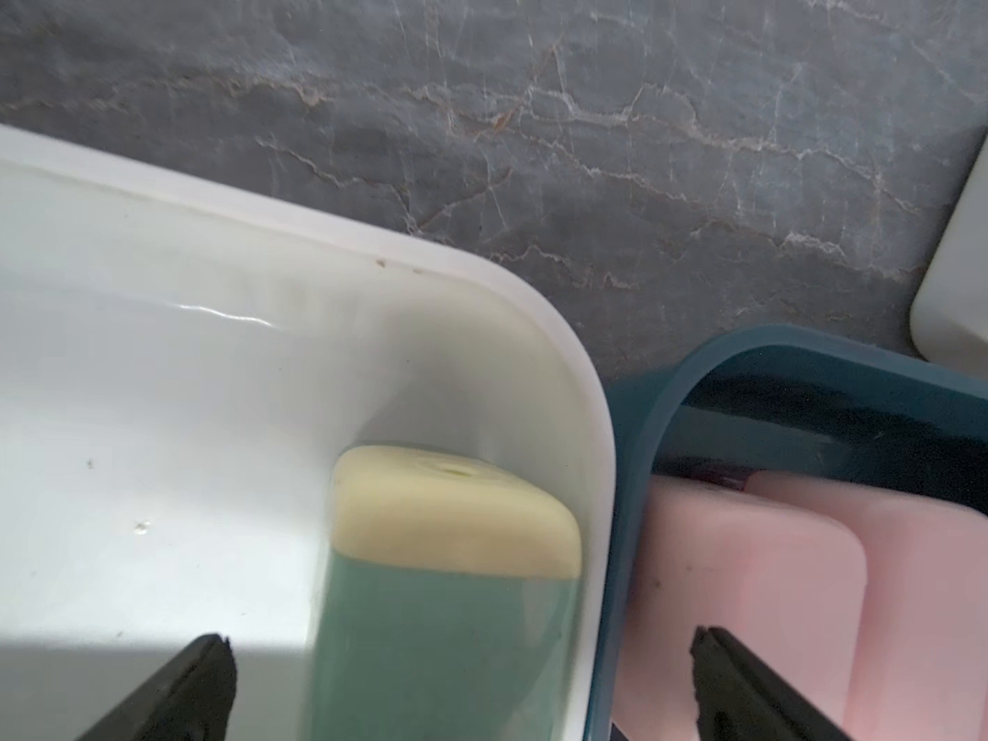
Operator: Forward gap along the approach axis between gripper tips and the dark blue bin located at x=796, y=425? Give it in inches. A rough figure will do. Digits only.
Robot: 5
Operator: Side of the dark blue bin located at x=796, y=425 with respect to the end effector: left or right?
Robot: right
